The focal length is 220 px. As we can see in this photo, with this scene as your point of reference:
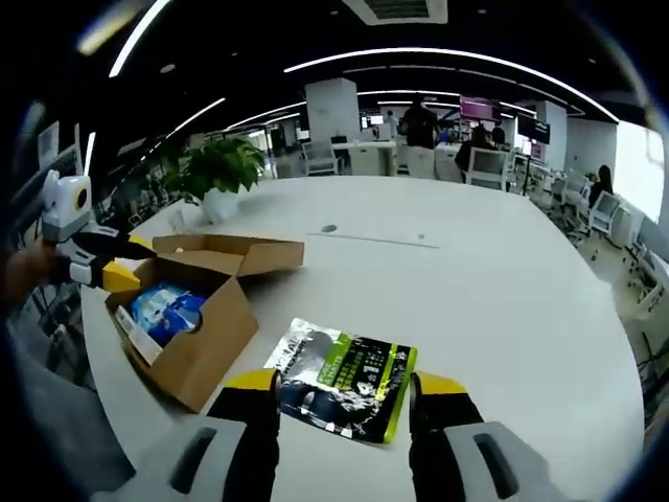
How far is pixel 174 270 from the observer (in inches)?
12.02

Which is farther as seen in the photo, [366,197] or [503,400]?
[366,197]

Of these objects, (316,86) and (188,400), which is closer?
(188,400)

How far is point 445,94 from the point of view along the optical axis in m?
4.08

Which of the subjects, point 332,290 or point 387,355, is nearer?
point 387,355

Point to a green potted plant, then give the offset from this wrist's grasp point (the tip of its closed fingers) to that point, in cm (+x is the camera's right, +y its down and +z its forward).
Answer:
[221,173], offset (-39.8, -35.7, 44.3)

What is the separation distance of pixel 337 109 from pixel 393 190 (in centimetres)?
498.3

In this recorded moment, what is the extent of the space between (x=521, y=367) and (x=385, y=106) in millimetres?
6716

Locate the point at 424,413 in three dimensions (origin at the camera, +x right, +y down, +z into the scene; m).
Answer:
(0.029, 0.052, 0.063)

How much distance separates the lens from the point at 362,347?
0.798 feet

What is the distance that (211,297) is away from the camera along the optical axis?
0.20m

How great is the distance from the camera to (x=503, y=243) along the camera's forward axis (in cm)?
40.1

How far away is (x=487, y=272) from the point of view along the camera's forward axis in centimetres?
32.9

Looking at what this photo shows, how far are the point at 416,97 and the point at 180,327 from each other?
9.862 feet

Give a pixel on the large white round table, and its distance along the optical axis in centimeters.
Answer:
(501,293), 28.4 centimeters

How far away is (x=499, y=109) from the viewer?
1.88 m

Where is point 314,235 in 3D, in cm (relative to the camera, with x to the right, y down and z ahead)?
(-6.8, -7.5, 49.5)

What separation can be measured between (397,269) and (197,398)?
1.139ft

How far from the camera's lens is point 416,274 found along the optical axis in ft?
1.14
